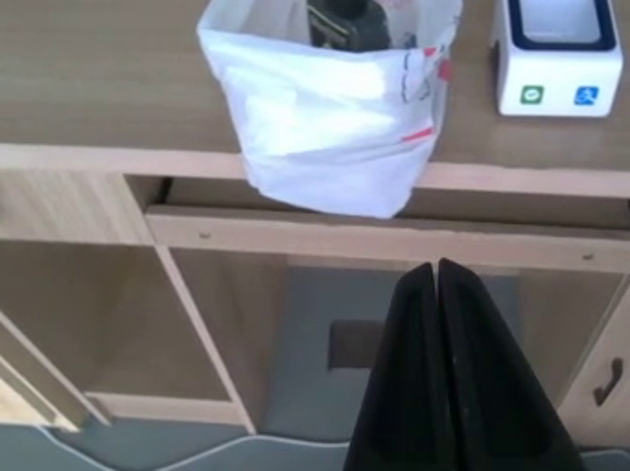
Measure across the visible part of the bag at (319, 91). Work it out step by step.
True size ≈ 16.6 cm
Edge pixels: (225, 91), (444, 91)
Size in pixels = 444 - 225 = 219 px
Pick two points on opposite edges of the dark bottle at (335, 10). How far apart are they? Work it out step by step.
True size ≈ 6.0 cm
Edge pixels: (308, 10), (384, 10)
Size in pixels = 384 - 308 = 76 px
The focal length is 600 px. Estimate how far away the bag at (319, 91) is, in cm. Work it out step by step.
Depth = focal length * true size / size in pixels = 600 * 16.6 / 219 = 45.5 cm
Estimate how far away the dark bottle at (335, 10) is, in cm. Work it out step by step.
Depth = focal length * true size / size in pixels = 600 * 6.0 / 76 = 47.4 cm
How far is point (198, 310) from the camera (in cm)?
77.3
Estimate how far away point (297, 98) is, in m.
0.426
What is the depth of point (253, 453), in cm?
110.6
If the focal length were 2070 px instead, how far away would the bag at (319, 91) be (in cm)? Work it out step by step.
Depth = focal length * true size / size in pixels = 2070 * 16.6 / 219 = 156.9 cm
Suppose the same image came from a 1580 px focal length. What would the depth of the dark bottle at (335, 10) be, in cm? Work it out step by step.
Depth = focal length * true size / size in pixels = 1580 * 6.0 / 76 = 124.7 cm
